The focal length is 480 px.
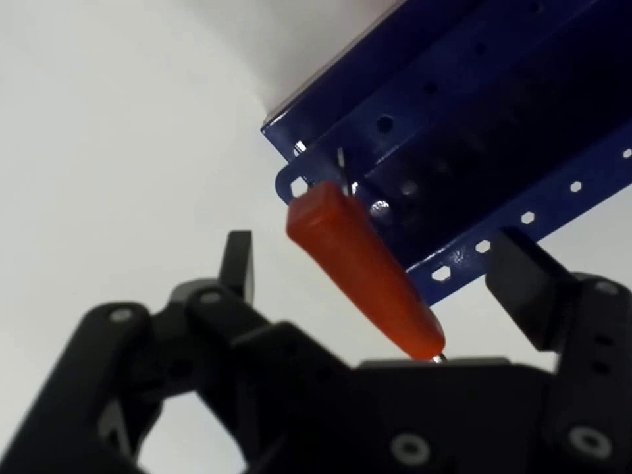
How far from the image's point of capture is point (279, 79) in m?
0.298

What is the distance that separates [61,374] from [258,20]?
251 millimetres

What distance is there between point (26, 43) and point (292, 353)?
0.308 m

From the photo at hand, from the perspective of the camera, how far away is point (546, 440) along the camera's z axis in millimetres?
72

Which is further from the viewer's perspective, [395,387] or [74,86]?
[74,86]

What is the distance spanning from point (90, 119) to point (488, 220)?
0.832 ft

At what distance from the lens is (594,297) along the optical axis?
118 millimetres

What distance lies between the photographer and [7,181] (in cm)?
33.2

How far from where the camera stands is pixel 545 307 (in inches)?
5.33

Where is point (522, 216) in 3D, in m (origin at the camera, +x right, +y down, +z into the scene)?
(0.107, -0.010, 0.254)

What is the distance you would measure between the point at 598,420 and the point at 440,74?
21.0 centimetres

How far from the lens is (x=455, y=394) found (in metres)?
0.088

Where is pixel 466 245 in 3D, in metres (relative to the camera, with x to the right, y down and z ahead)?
(0.080, 0.005, 0.261)

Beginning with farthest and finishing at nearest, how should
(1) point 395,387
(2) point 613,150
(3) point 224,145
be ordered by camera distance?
(3) point 224,145 > (2) point 613,150 > (1) point 395,387

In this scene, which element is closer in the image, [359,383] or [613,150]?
[359,383]

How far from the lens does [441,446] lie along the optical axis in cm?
7.5

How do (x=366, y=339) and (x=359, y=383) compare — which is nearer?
(x=359, y=383)

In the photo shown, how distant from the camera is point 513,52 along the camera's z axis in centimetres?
24.4

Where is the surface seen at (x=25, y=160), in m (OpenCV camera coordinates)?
(-0.200, -0.052, 0.326)

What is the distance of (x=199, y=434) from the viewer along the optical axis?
1.345ft

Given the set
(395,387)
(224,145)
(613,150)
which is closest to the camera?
(395,387)

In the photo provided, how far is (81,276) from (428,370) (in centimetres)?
32.9
